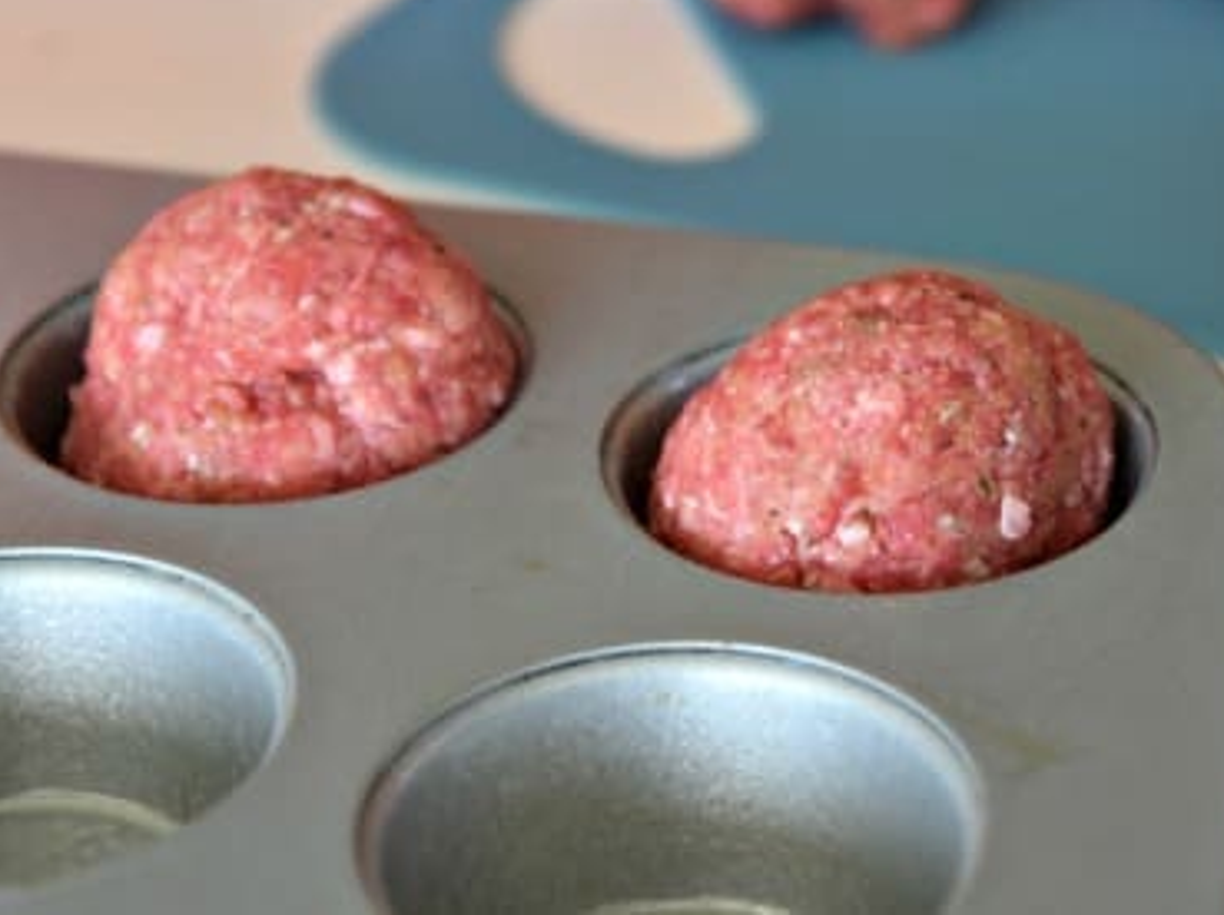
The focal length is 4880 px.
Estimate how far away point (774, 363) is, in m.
0.57
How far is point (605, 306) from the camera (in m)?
0.60
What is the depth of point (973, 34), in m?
0.74
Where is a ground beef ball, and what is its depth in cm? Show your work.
Location: (890, 442)
Edge pixels: (655, 479), (1109, 409)
Apparent span = √((1109 - 655)² + (479 - 409)²) = 459 px
Real span ≈ 5.3 cm
Depth = focal length × real span / apparent span = 4880 × 5.3 / 459 = 56.3 cm
